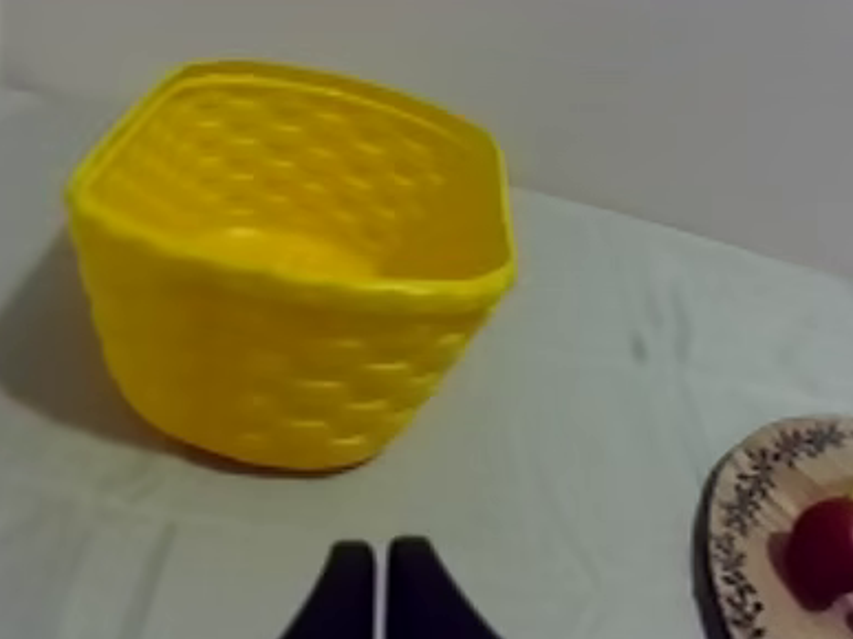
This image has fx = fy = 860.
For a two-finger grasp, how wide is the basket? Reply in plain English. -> Somewhere near 0.175 m.
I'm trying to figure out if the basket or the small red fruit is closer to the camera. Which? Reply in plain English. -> The small red fruit sits closer.
